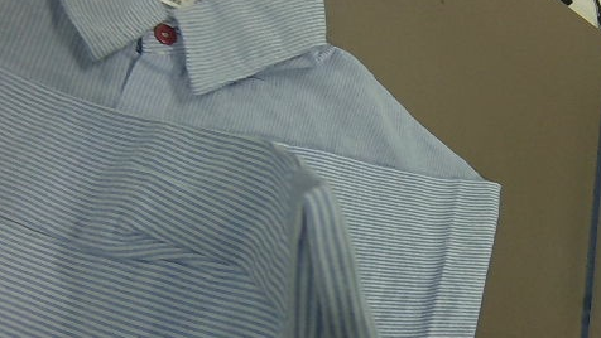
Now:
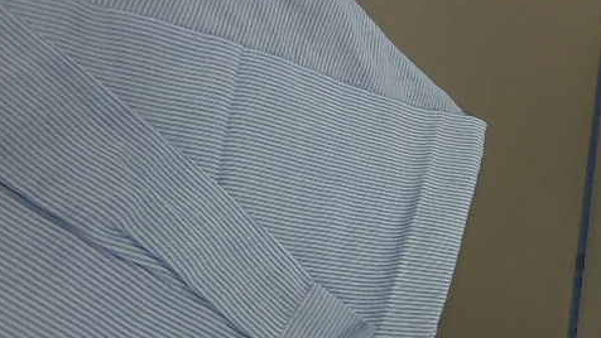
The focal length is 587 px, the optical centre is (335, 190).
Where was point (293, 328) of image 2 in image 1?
out of view
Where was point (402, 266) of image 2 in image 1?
[431, 329]
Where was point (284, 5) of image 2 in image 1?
[321, 99]
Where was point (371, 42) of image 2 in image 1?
[397, 122]
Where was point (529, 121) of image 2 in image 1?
[539, 176]
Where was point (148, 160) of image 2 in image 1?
[214, 260]
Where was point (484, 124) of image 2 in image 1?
[498, 186]
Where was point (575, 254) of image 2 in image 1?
[582, 295]
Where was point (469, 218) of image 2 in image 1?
[487, 274]
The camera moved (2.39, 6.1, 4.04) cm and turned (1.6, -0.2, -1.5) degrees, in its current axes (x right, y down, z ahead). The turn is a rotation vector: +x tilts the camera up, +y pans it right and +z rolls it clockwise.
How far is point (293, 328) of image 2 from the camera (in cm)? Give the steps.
Same point in image 1: out of view, so can't triangulate
Depth by eye ≈ 31.0 cm
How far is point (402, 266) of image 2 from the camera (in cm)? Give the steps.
Same point in image 1: (431, 329)
Lens distortion: small
With the camera's turn undone = (431, 329) rotated by (-1.6, 0.2, 1.5) degrees = (430, 349)
Shift in y = 349 - 266 = 83 px
Pixels from centre = 349 - 190 = 159 px
Depth = (focal length * move down - pixels from centre * move ahead) / shift = (587 * 6.1 - 159 * 4.04) / 83 = (3580.7 - 642.36) / 83 = 2938.34 / 83 = 35.4 cm
